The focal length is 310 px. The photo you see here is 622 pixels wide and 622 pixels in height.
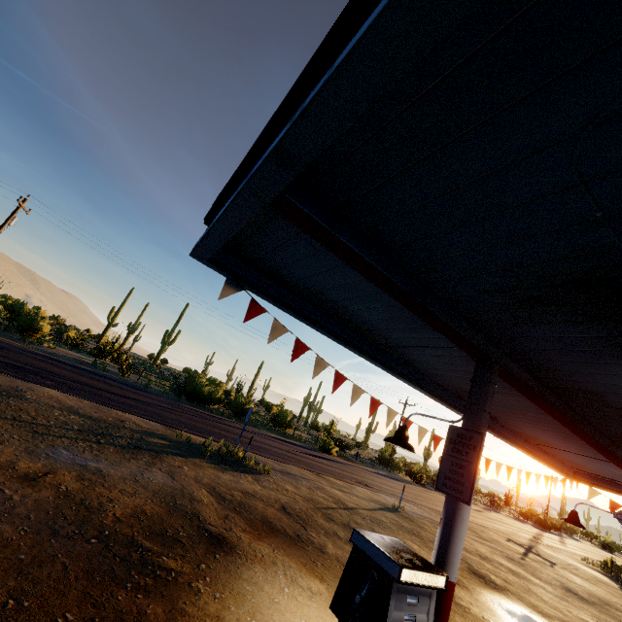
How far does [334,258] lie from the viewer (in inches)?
144

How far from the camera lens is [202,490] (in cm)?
718

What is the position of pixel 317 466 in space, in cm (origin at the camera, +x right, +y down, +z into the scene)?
(33, 822, 1639)

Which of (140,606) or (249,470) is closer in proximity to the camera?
(140,606)

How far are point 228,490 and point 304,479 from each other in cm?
529

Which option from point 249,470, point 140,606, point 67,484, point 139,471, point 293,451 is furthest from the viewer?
point 293,451

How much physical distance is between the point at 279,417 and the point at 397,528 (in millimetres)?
17582

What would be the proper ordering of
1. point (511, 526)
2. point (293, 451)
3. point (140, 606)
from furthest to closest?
point (511, 526)
point (293, 451)
point (140, 606)

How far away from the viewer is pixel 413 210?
249 cm

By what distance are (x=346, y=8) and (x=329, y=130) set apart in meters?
0.71

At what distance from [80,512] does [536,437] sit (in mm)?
9829

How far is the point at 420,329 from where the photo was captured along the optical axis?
4.61 meters

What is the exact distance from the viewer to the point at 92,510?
4742mm

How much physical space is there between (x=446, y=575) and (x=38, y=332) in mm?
23543

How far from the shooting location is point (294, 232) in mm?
3496

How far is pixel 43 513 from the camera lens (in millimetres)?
4234

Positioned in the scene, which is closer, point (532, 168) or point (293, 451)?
point (532, 168)

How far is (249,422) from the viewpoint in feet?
82.4

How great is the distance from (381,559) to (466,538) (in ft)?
51.5

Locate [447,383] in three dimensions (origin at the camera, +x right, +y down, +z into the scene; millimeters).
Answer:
(2912, 1544, 6633)

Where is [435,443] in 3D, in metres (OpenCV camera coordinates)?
(2.73, 2.90, 6.80)

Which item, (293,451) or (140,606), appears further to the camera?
(293,451)

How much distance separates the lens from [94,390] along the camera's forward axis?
12.5 meters
